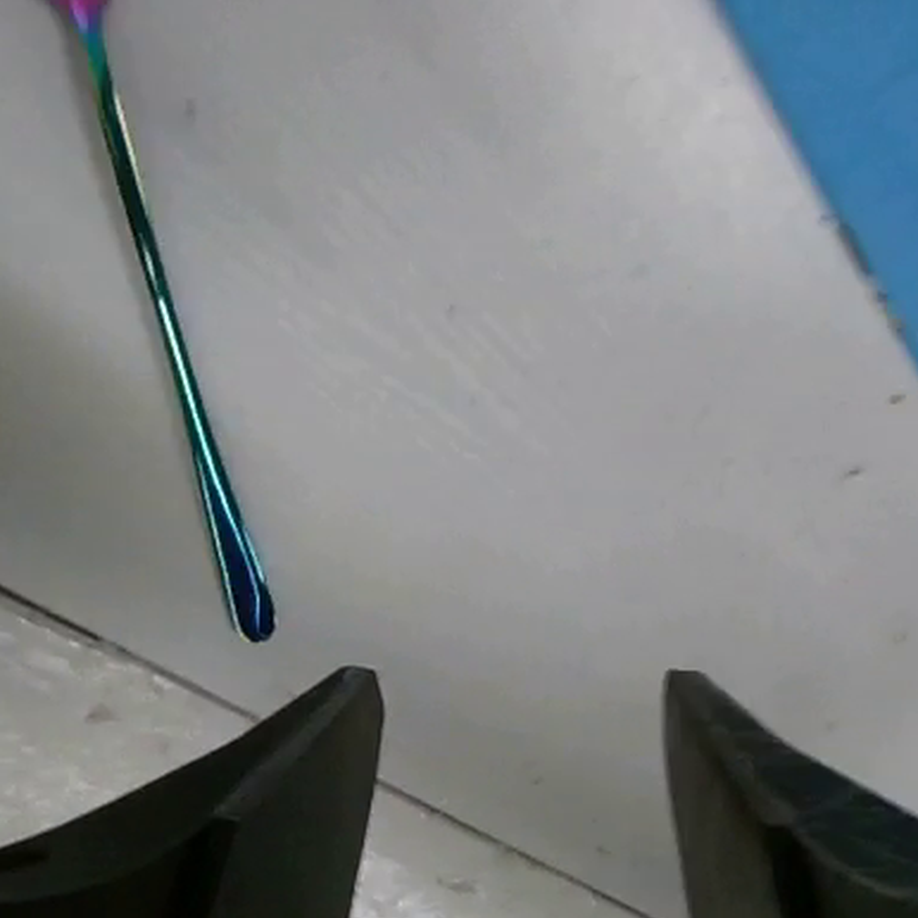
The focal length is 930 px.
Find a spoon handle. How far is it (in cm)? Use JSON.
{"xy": [246, 588], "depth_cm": 25.5}
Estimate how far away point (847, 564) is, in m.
0.34
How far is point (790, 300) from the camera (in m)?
0.27
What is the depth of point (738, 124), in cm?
23.4
